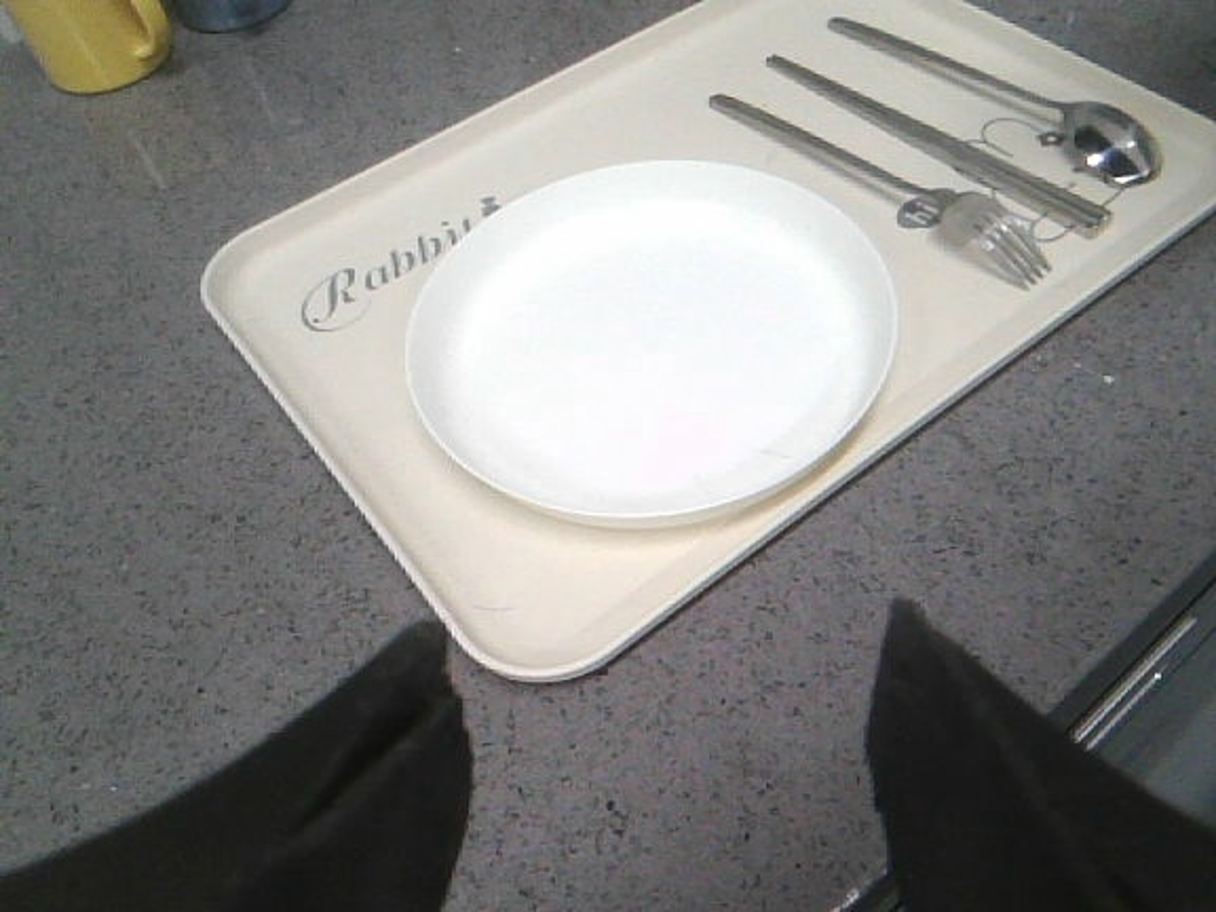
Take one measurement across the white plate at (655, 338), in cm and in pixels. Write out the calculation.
Real size ≈ 18.0 cm
Edges: (408, 343), (894, 343)
Size in the image = 894 - 408 = 486 px
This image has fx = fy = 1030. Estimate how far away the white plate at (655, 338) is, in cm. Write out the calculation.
Depth = focal length · real size / size in the image = 1030 · 18.0 / 486 = 38.1 cm
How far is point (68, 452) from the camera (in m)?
0.397
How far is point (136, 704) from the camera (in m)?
0.330
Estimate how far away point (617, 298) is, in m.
0.416
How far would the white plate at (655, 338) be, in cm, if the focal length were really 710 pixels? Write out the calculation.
Depth = focal length · real size / size in the image = 710 · 18.0 / 486 = 26.3 cm
